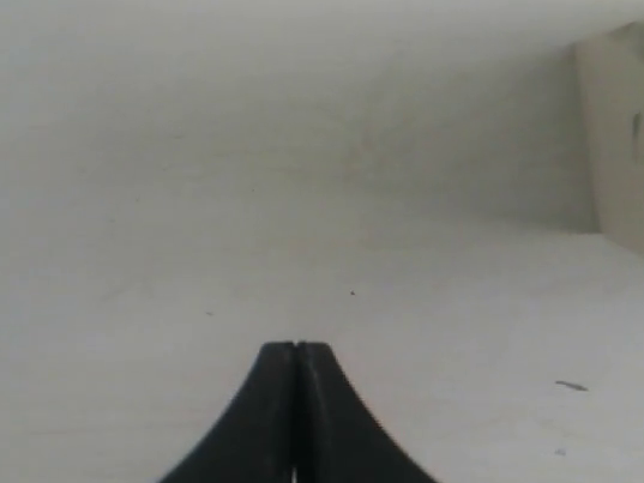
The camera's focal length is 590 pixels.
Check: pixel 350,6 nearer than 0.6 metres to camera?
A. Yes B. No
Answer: A
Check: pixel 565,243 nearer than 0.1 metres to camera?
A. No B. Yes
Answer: A
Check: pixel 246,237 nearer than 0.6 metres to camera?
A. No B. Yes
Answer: B
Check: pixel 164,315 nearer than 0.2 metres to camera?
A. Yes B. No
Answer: B
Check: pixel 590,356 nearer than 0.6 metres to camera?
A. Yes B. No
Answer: A
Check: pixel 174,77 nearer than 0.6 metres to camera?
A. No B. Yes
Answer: B
